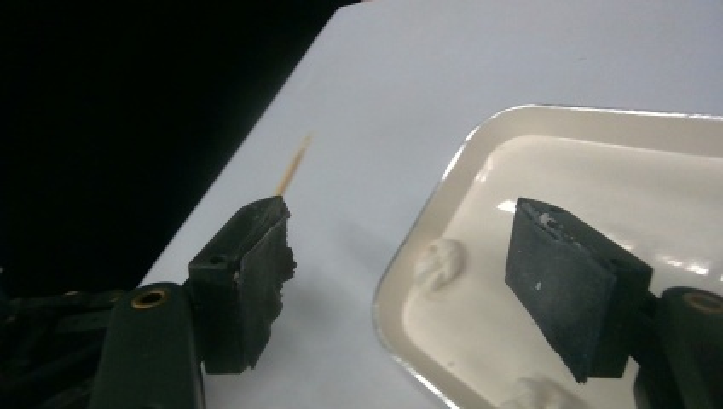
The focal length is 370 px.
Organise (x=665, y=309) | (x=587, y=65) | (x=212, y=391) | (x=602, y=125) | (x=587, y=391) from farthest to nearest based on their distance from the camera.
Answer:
(x=212, y=391), (x=587, y=65), (x=602, y=125), (x=587, y=391), (x=665, y=309)

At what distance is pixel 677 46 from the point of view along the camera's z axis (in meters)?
0.186

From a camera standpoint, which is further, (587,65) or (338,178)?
(338,178)

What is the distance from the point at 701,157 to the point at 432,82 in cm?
18.1

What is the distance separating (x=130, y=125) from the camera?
2.306 ft

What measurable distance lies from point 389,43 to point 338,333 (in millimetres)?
278

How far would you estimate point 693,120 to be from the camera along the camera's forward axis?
0.148 m

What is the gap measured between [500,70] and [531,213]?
19.3 centimetres

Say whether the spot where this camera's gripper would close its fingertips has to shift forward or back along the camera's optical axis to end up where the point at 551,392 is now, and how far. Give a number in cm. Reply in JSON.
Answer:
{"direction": "forward", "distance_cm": 2.8}

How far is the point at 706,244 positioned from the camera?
139 mm

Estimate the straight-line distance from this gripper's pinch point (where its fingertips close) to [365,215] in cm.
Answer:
15.3

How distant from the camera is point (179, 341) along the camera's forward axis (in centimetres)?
5.7

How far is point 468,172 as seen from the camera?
0.710 ft

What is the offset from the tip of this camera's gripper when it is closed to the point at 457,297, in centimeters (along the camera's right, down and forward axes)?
(4.1, 4.1, 7.8)

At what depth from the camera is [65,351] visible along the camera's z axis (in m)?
0.175

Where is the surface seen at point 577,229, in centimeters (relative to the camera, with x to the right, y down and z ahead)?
(4.9, 0.6, 8.3)

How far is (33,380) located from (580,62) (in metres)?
0.325

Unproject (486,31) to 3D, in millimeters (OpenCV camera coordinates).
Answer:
(97, -133, 283)

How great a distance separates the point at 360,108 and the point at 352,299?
0.181 m

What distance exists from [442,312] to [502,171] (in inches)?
3.41

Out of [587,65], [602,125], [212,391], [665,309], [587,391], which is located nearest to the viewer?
[665,309]

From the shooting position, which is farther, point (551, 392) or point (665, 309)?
point (551, 392)

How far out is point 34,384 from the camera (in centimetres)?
16.5

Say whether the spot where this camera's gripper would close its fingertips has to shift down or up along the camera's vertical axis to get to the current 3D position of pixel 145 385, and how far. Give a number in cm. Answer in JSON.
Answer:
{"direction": "down", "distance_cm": 1.8}

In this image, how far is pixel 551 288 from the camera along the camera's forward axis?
3.38 inches

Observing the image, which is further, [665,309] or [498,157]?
[498,157]

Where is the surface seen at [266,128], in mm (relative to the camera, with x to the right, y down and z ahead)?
(-113, -91, 446)
